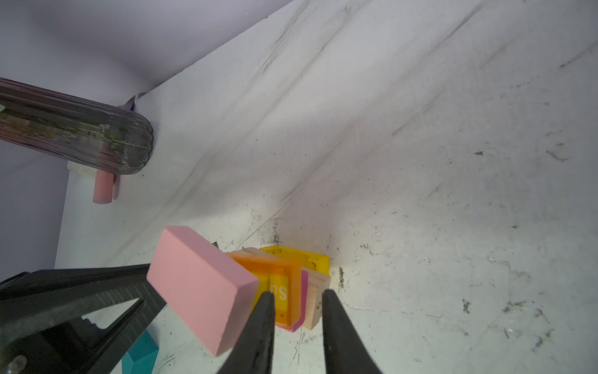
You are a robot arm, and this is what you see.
Which of the spot at pixel 471,303 or the spot at pixel 339,346 is the shorter distance from the camera?
=> The spot at pixel 339,346
